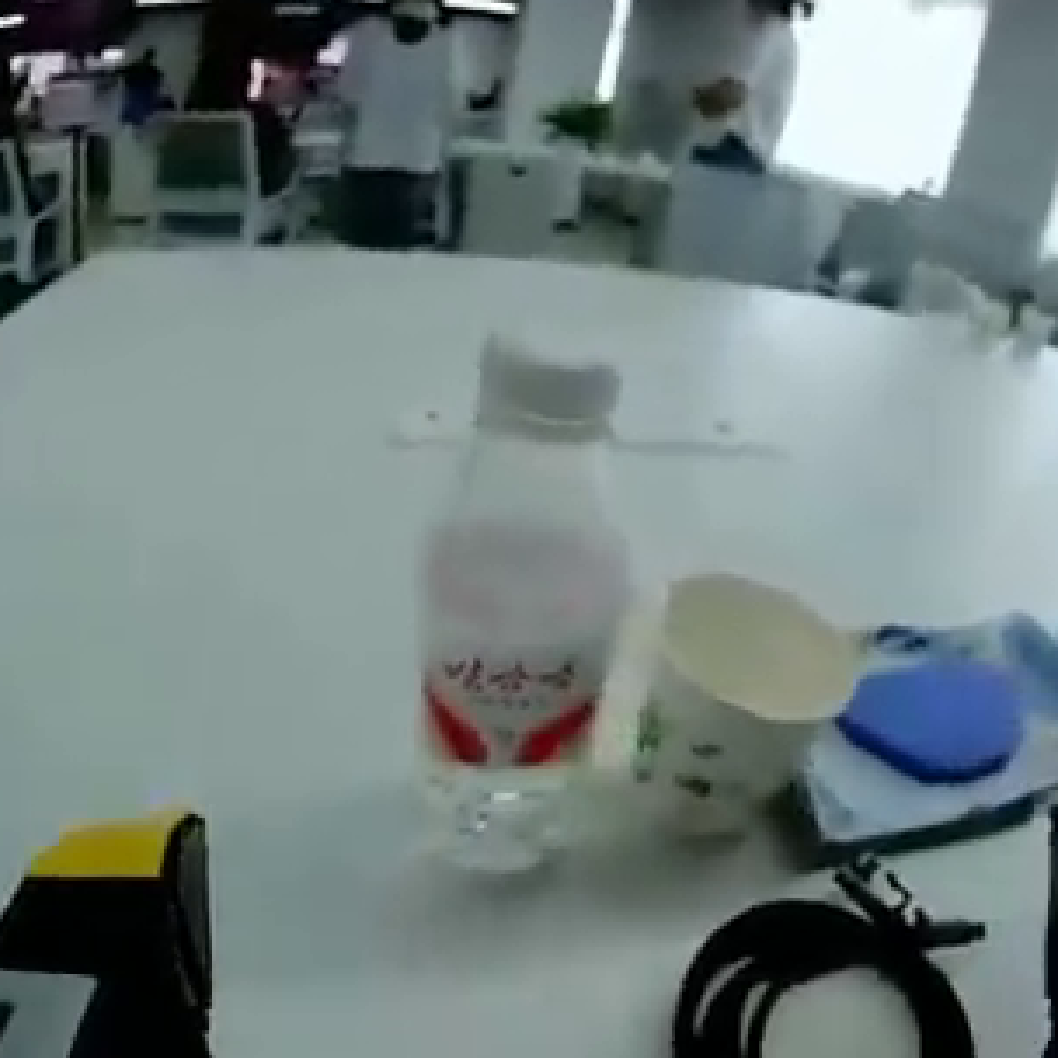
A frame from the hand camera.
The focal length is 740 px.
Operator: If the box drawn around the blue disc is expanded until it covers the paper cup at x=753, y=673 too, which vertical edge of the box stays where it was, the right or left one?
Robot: right
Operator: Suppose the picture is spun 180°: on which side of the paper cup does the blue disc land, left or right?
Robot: left
